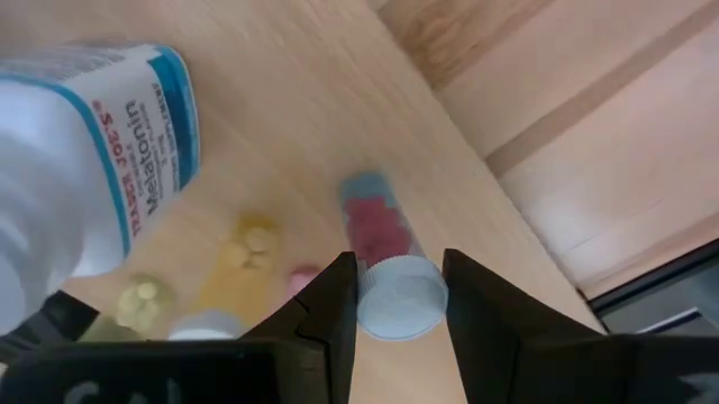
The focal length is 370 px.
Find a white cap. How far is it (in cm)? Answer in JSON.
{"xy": [402, 286], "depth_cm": 9.3}
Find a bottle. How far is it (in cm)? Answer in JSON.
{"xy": [101, 138], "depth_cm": 8.2}
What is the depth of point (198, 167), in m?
0.138
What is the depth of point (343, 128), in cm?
13.4
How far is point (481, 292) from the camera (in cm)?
7.8
